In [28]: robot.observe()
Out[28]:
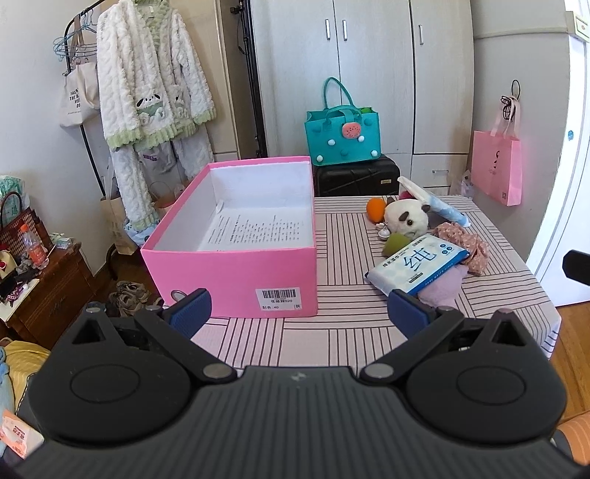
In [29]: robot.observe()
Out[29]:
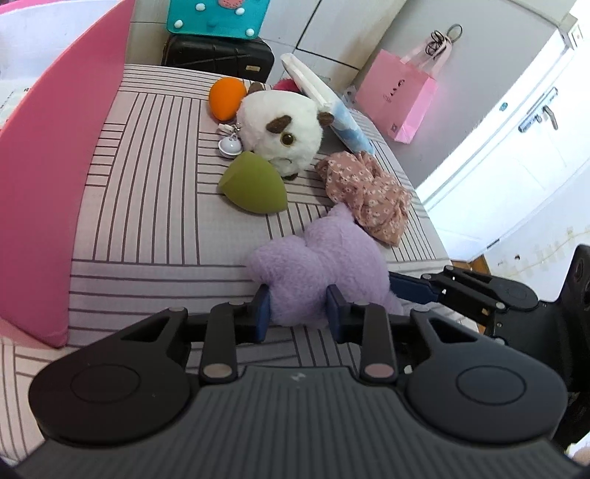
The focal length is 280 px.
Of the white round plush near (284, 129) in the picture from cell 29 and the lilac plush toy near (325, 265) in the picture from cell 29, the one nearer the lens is the lilac plush toy.
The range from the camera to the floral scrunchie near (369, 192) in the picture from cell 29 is 22 centimeters.
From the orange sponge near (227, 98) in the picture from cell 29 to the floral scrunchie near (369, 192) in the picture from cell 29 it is 16 centimeters.
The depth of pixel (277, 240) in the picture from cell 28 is 47 centimeters.
